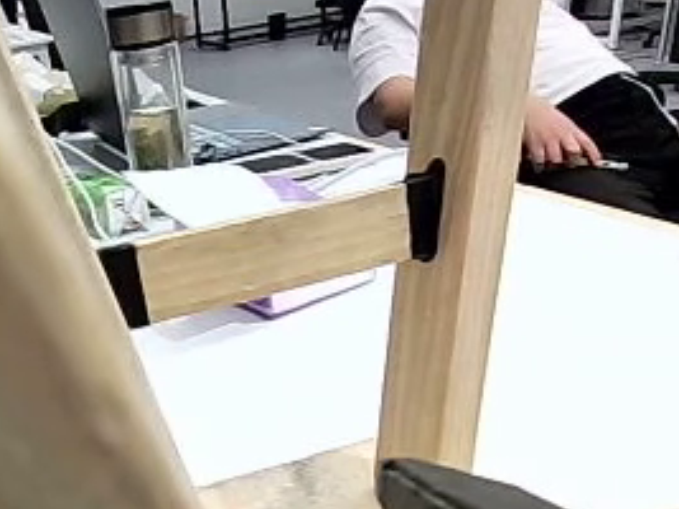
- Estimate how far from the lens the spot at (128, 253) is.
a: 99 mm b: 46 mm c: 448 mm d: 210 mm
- d
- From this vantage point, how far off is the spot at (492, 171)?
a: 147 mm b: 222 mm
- b
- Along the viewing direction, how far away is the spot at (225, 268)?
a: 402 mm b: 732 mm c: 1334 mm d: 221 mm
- d
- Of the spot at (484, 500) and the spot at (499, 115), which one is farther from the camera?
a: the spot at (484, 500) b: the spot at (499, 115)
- b
